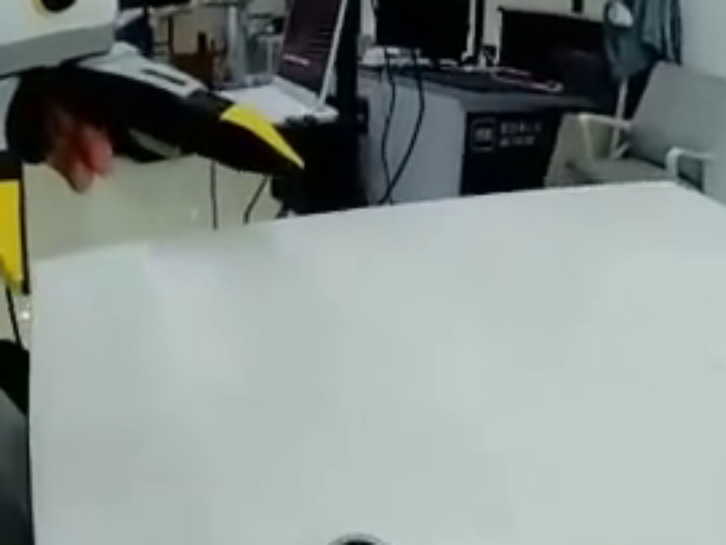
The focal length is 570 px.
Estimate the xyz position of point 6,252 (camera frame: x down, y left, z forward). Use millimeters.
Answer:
(-8, 122, 167)

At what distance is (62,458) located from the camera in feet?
1.034

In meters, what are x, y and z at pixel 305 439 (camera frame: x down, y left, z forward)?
(0.109, 0.036, 0.358)

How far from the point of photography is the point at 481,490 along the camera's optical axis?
32.6 cm

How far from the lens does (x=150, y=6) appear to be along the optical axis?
325.5 centimetres

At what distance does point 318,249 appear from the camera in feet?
2.098

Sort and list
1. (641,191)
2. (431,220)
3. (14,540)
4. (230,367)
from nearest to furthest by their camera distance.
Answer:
(14,540)
(230,367)
(431,220)
(641,191)

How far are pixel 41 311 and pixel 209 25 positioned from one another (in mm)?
4020

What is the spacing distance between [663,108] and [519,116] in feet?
2.160

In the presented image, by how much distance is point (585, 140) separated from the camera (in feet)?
7.380

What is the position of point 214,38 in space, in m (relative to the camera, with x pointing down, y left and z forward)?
(-1.815, 1.089, 3.996)

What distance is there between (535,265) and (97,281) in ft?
1.585

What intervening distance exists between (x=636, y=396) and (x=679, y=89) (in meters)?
2.186

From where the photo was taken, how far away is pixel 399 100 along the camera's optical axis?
2.381 meters

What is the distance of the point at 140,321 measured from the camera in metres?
0.471

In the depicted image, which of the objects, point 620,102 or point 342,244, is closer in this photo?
point 342,244

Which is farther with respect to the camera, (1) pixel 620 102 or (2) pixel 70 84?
(1) pixel 620 102

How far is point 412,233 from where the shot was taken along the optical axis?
0.701m

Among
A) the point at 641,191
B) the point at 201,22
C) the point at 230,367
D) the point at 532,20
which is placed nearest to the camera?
the point at 230,367

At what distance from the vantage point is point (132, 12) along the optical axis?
3203 mm

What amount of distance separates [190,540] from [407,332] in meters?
0.268

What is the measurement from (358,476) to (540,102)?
2242 millimetres

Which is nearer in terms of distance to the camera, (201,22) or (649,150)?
(649,150)
